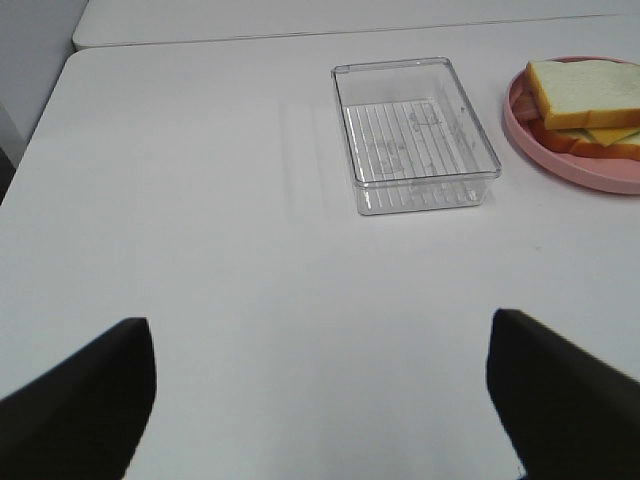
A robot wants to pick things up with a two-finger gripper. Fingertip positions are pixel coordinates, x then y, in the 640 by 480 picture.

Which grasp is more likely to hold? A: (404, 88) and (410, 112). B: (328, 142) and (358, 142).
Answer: B

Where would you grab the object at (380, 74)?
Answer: [[439, 128], [484, 122]]

